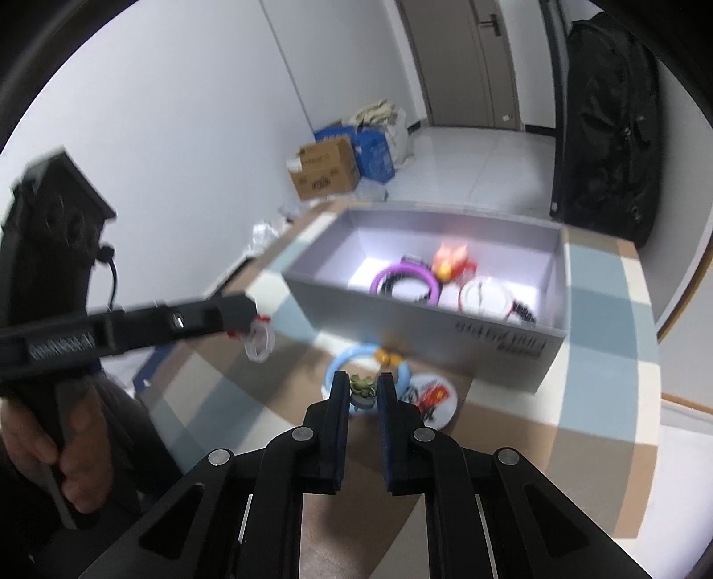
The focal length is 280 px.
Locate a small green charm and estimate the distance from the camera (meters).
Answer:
(362, 385), 0.127 meters

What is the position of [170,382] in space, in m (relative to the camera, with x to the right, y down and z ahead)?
(-0.204, 0.077, 0.230)

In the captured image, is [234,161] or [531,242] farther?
[234,161]

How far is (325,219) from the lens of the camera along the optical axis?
1.180ft

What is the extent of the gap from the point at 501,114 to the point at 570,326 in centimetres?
241.5

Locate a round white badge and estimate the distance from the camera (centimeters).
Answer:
(435,397), 15.7 centimeters

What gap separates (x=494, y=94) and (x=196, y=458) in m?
2.599

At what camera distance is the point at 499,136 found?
1.621 metres

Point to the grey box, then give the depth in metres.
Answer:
(401, 319), 0.154 metres

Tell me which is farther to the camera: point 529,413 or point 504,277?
point 504,277

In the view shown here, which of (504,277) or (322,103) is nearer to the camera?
(504,277)

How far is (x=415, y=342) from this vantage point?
0.541 ft

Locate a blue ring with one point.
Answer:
[403,372]

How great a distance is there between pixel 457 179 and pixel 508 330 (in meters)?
1.371

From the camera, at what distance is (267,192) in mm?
1082

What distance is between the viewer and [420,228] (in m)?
0.215

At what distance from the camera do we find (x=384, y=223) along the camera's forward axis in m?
0.230

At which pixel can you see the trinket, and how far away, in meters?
[259,341], 0.128 meters

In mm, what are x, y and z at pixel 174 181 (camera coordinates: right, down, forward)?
(-679, -457, 728)

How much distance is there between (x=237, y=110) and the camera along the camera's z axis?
0.812m

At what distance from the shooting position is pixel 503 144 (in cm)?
149.9

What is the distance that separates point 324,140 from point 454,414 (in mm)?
1400

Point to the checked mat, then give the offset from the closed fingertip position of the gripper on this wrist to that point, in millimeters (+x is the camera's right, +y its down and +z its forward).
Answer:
(593, 356), offset (159, -3, 11)
